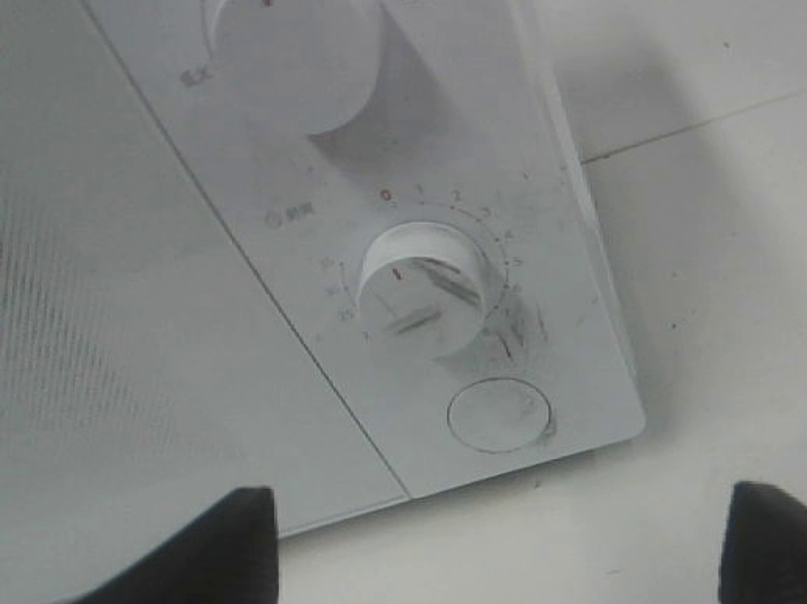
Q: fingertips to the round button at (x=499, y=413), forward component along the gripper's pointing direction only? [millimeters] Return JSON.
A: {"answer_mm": 139}
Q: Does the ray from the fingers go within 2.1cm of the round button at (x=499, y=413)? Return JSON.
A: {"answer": false}
